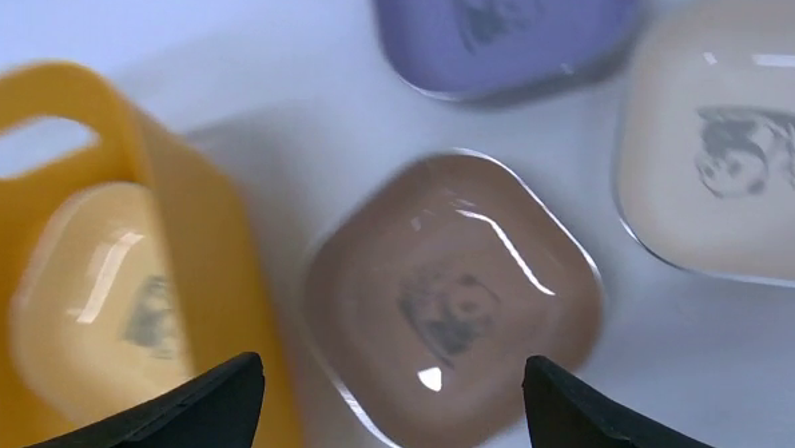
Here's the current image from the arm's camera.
For alignment with the lavender plate located at <507, 30>, is a left correction of the hand required? Yes or no? Answer: no
For alignment with the cream plate located at <734, 150>, is a left correction of the hand required? Yes or no? Answer: no
For alignment with the brown-mauve plate located at <453, 301>, is a left correction of the hand required? Yes or no? Answer: no
Is the cream plate located at <734, 150> still farther away than 0.07 metres along the line the tool tip is pointing? Yes or no? Answer: yes
What distance along the pointing axis separates the jaws from the brown-mauve plate located at <453, 301>? No need to be exact. Answer: approx. 0.12 metres
